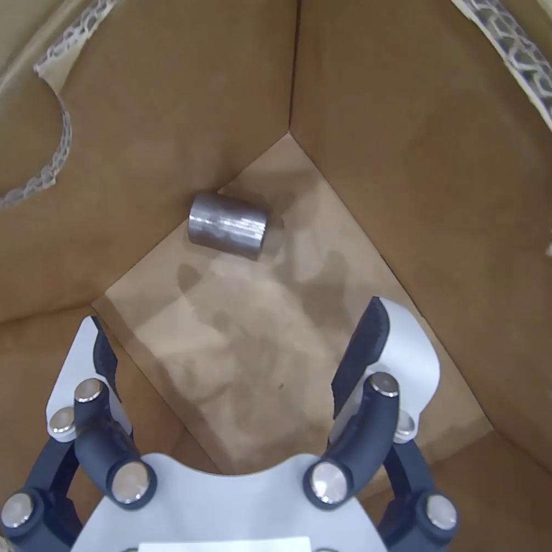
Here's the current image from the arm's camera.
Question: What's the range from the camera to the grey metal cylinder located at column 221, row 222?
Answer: Looks like 180 mm.

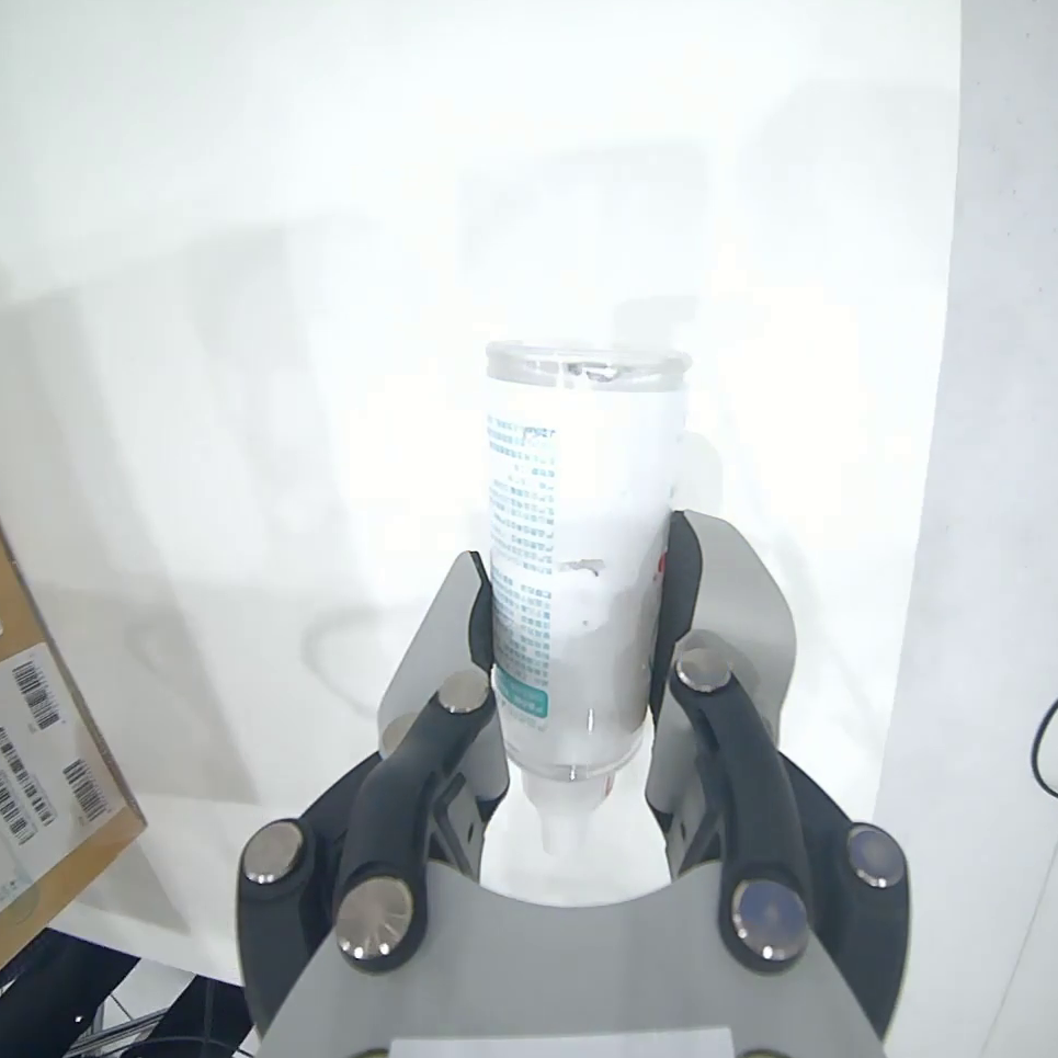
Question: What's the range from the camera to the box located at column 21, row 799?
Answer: Looks like 217 mm.

